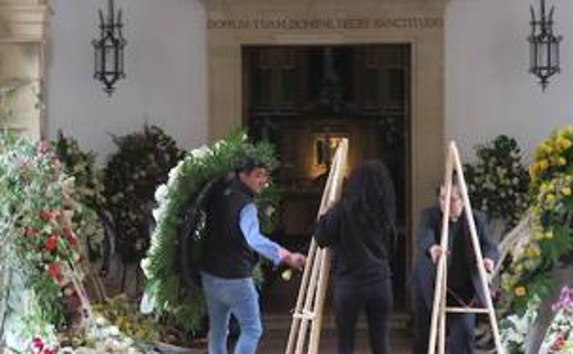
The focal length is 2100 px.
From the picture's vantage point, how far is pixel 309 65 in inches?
869

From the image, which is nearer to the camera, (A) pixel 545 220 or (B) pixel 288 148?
(A) pixel 545 220

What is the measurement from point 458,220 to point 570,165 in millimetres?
1462

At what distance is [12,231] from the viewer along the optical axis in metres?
12.8

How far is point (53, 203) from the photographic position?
13305mm

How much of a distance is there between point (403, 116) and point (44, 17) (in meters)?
4.81

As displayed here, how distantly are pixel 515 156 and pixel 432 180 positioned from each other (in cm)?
98

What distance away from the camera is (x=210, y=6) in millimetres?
20876

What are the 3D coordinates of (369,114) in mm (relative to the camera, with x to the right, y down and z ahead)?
(872, -654, 22027)

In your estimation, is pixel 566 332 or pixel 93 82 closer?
pixel 566 332

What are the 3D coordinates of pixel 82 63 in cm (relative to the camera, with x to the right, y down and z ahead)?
(-203, -113, 2096)

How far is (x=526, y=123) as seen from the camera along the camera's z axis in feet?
68.3

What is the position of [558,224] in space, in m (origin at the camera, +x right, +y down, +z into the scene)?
(1.75, 0.30, 13.46)

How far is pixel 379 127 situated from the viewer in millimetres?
22039

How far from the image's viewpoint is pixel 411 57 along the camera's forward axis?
68.8 ft

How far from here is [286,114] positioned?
22.0 meters

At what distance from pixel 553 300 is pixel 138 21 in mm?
8416

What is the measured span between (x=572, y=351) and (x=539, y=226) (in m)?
1.27

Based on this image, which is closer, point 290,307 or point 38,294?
point 38,294

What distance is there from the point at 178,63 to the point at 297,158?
6.29 feet

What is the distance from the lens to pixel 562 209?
44.0 ft
